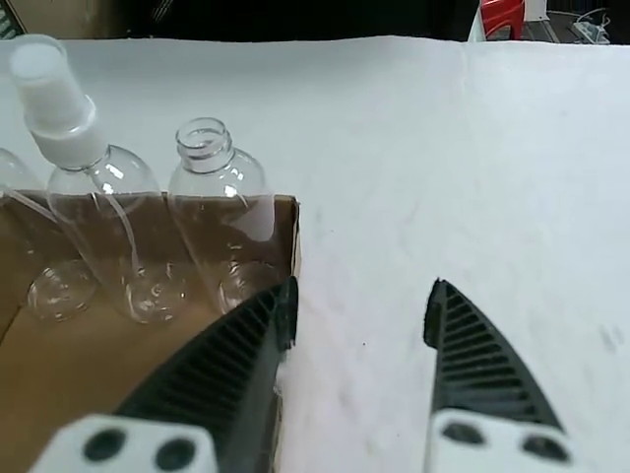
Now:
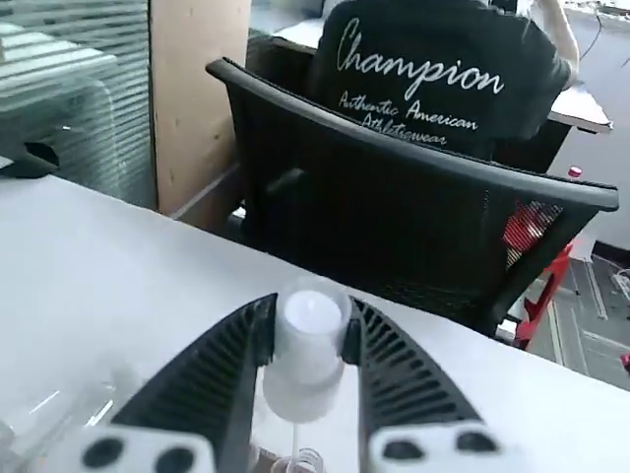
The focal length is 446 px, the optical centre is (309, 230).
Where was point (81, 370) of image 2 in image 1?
out of view
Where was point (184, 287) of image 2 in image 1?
hidden
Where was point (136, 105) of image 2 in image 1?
out of view
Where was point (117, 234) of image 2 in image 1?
out of view
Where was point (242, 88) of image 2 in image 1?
out of view
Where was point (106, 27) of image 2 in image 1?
out of view
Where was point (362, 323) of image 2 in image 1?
on the gripper
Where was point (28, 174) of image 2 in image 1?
out of view
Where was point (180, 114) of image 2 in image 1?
out of view
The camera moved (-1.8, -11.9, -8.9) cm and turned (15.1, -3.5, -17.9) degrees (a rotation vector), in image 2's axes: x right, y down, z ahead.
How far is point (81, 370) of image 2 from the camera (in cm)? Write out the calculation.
In image 1: out of view, so can't triangulate
Estimated depth: about 39.9 cm
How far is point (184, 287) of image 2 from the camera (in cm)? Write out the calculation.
In image 1: hidden, so can't triangulate
Estimated depth: about 49.9 cm
